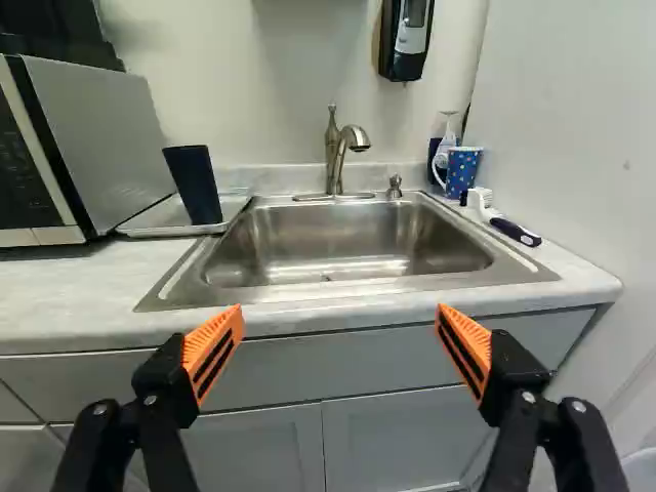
From where the camera sits, does the tray located at (154, 228) lie nearer than the faucet located at (339, 154)? Reply YES or NO.

YES

Give me the range from the camera to the spot at (446, 58). No need to be exact.

about 708 millimeters

Tell me if the spot at (509, 469) is nearer to the camera than 60 millimeters. Reply YES or NO.

NO

Tell me the distance between the camera and the spot at (269, 284). No need to be exact.

about 708 millimeters

What's the range from the camera to the counter located at (83, 286)? No need to be exact.

about 372 millimeters

How far is the spray bottle located at (448, 133) from me, looking through this camera? No need to be exact.

about 726 millimeters

How far does the camera sit from the spot at (386, 191)? No need to be exact.

about 779 millimeters

Distance of the spot at (150, 57) from the lens? No need to be exact.

about 640 millimeters

